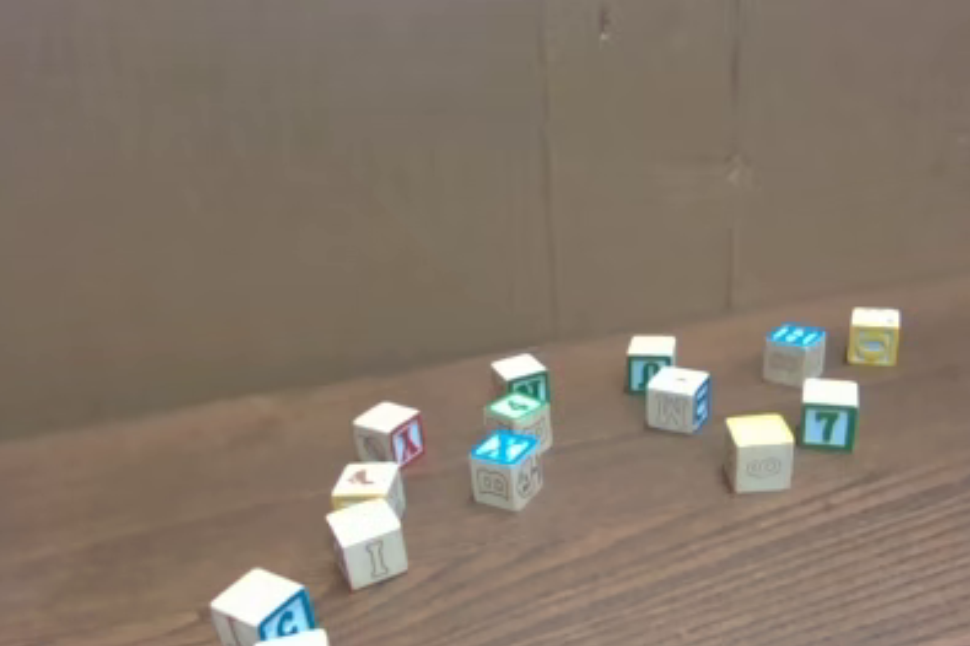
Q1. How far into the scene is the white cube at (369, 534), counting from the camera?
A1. The white cube at (369, 534) sits about 38.4 centimetres away.

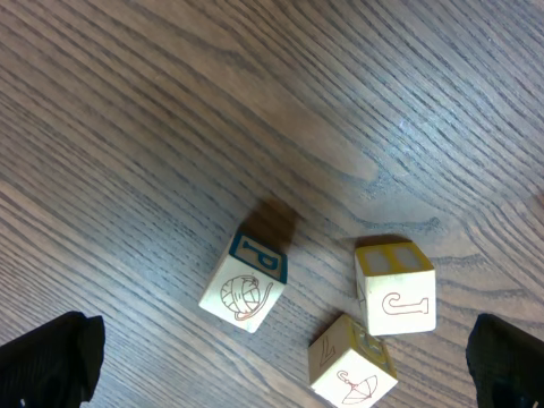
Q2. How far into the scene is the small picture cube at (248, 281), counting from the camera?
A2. The small picture cube at (248, 281) sits about 16.1 centimetres away.

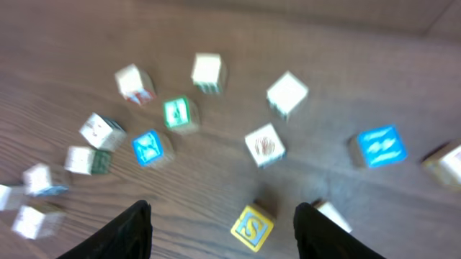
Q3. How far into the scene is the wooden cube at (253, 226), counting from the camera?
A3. The wooden cube at (253, 226) sits about 21.4 centimetres away.

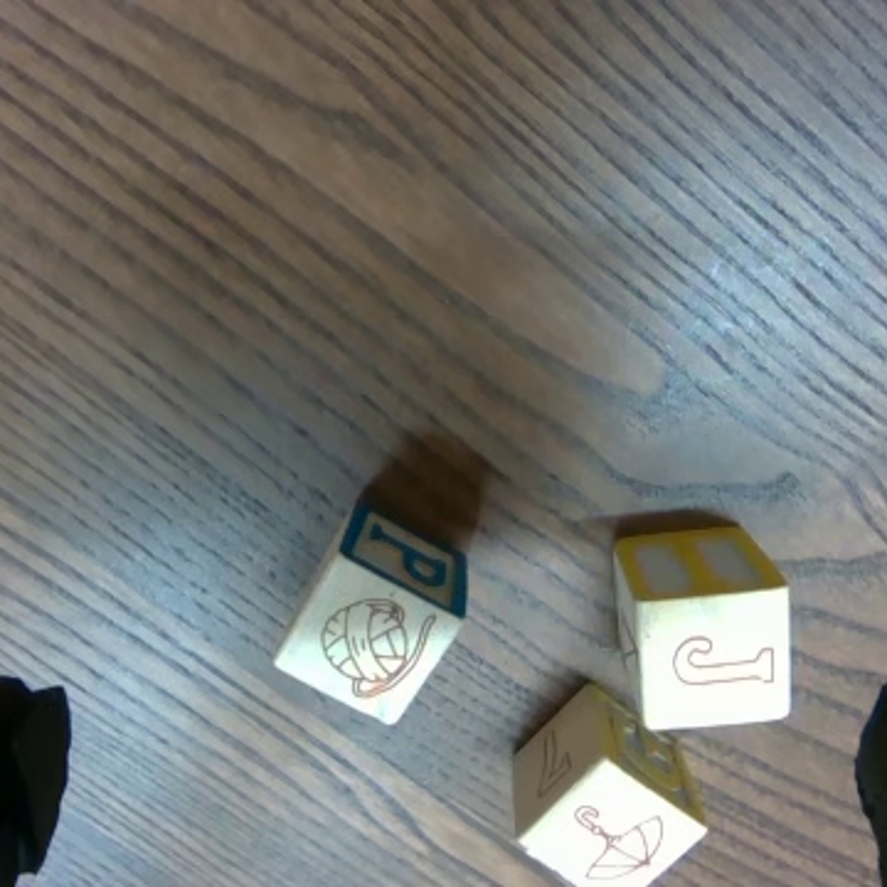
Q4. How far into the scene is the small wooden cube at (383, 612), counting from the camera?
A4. The small wooden cube at (383, 612) sits about 16.1 centimetres away.

